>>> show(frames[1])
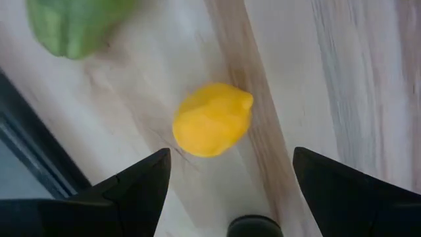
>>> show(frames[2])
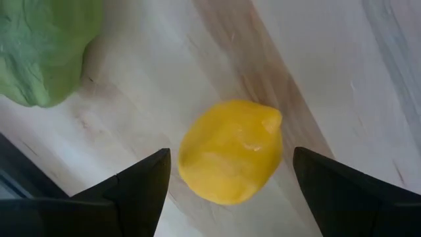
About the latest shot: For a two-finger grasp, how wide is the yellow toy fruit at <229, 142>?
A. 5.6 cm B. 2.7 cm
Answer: A. 5.6 cm
